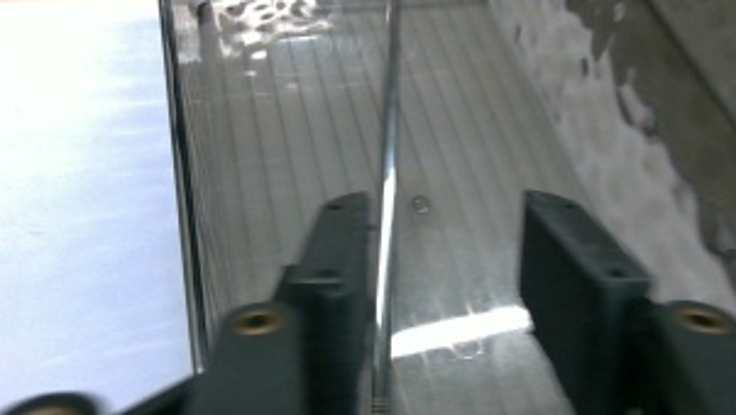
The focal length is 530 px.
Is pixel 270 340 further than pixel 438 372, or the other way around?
pixel 438 372

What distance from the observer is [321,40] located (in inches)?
9.73

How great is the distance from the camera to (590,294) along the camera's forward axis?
0.074 meters

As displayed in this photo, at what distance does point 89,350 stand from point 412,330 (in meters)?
0.102

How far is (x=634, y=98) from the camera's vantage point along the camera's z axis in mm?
184

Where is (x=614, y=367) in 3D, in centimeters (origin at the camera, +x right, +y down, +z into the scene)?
(3.5, 2.3, 7.4)

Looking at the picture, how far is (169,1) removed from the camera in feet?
0.494

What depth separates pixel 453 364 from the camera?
178 millimetres

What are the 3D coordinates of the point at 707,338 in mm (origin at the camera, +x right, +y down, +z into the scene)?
(42, 16, 63)

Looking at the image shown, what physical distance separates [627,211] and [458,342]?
0.084 metres

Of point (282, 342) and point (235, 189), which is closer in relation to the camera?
point (282, 342)

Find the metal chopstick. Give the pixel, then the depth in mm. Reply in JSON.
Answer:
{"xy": [390, 113], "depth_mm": 229}

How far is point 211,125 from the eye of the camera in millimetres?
217

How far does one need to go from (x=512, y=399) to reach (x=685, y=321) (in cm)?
11.9

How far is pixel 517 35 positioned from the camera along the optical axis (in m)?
0.255

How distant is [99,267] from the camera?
18.4 cm

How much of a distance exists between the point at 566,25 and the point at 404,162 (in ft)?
0.295

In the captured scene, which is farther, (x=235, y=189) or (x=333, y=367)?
(x=235, y=189)
